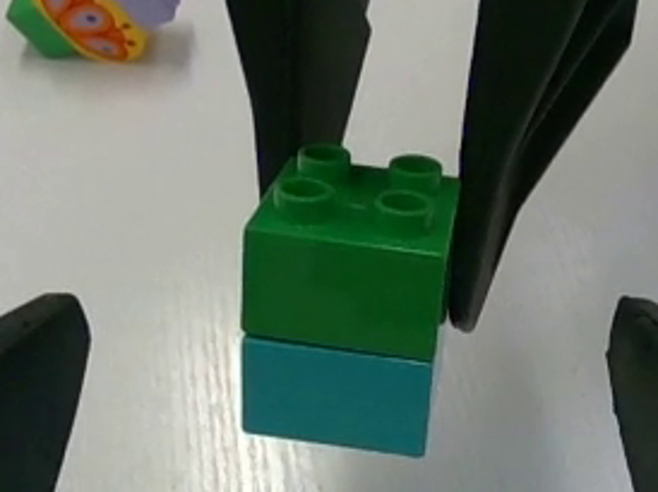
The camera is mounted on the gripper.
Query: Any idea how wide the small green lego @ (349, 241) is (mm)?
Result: The small green lego @ (349, 241): about 34 millimeters.
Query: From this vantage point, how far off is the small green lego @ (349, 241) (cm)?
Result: Somewhere near 15.3 centimeters.
